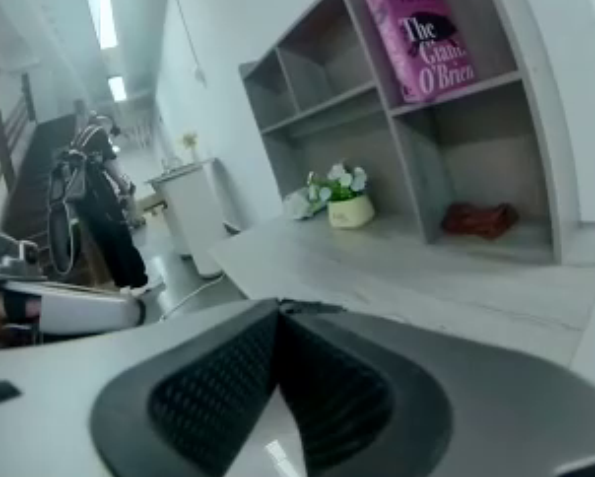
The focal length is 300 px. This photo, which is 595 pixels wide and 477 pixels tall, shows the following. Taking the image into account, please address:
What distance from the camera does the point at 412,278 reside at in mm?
514

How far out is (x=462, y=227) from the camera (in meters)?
0.570

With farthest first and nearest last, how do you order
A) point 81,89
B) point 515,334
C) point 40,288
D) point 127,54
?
point 81,89, point 127,54, point 515,334, point 40,288

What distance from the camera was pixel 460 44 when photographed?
1.383 ft

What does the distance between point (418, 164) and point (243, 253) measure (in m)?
0.575

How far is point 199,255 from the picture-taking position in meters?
2.005

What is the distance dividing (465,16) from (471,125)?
208 millimetres

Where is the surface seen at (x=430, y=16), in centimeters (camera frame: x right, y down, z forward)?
(23.8, -35.8, 38.9)

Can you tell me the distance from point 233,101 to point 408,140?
124.2cm

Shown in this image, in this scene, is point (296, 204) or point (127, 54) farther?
point (127, 54)

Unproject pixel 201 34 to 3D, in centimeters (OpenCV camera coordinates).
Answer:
(-59.0, -122.2, 146.5)

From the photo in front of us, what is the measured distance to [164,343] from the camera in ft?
0.245

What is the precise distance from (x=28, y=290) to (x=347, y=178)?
27.23 inches

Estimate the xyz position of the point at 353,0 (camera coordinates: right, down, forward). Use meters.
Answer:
(0.117, -0.437, 0.438)

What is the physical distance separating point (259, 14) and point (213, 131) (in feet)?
3.940

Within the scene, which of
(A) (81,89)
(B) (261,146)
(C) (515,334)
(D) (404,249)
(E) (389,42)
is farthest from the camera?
(A) (81,89)

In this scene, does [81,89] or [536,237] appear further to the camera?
[81,89]

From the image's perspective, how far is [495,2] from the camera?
0.262m

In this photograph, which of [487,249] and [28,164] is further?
[28,164]

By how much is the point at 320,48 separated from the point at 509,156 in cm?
58.2

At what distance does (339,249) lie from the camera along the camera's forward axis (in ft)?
2.401

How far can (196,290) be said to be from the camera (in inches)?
82.59

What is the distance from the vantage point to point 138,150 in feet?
11.695
